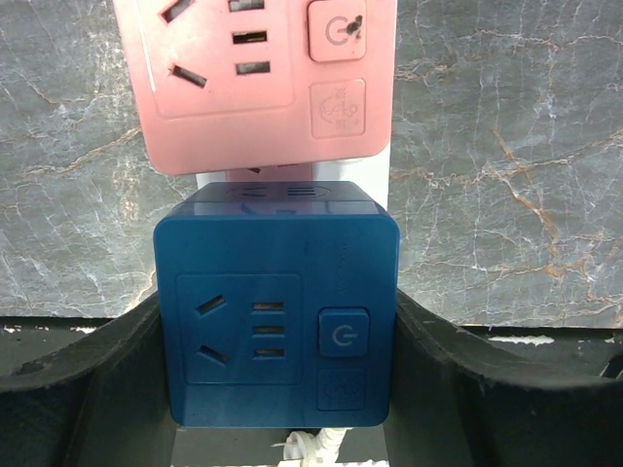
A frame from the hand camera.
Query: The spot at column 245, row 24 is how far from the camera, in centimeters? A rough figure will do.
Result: approximately 9 cm
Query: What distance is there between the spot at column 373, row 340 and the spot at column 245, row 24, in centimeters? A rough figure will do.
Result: approximately 8 cm
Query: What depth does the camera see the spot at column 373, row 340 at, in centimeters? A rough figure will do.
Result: approximately 11 cm
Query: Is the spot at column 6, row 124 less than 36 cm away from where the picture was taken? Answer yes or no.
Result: yes
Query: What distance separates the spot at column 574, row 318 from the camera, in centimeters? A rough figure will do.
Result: approximately 27 cm
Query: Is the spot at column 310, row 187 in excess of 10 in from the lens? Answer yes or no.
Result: no
